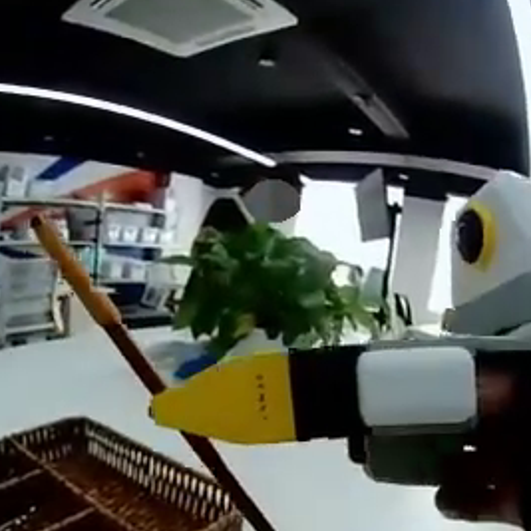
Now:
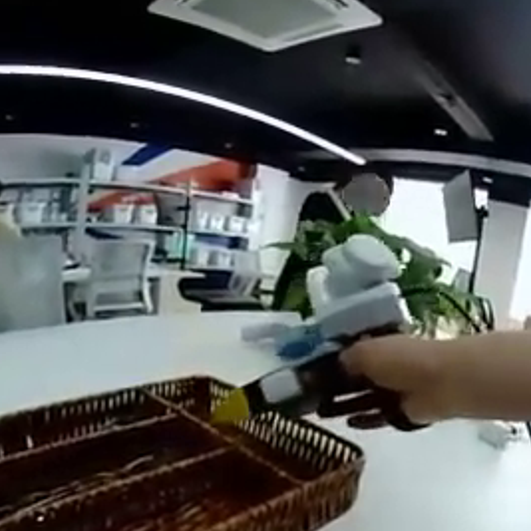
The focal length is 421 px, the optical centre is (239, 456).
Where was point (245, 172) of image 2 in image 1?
[159, 181]
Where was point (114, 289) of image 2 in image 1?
[24, 310]
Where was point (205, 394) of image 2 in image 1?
[82, 437]
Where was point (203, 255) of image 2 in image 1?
[117, 268]
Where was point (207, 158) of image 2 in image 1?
[121, 168]
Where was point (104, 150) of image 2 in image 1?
[17, 165]
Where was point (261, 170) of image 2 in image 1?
[175, 178]
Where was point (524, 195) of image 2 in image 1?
[440, 190]
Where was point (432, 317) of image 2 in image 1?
[335, 323]
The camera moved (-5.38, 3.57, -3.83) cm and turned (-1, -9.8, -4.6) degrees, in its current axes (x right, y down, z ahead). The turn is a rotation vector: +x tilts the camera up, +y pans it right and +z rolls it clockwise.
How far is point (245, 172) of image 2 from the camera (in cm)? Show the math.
Same point in image 1: (159, 181)
Lens distortion: too large to triangulate
Depth by eye ≈ 447.8 cm
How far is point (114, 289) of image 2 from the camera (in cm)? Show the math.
Same point in image 1: (24, 310)
Lens distortion: too large to triangulate
Depth by eye ≈ 258.5 cm
